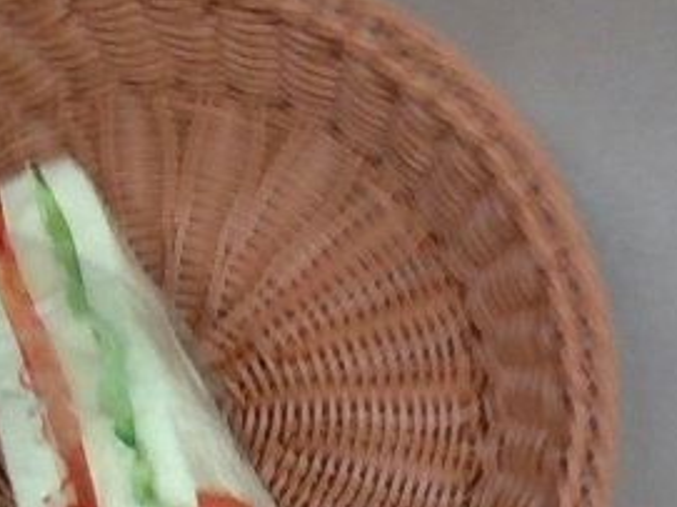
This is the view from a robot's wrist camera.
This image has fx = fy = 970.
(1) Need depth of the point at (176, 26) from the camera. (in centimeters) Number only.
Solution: 32.0
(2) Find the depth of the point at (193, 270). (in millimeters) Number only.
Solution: 342
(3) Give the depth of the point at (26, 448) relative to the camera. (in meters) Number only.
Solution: 0.254
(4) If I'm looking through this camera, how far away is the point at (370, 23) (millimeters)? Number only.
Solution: 301
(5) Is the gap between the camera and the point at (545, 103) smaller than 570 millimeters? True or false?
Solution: True
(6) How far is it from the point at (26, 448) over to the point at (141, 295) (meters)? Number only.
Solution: 0.059
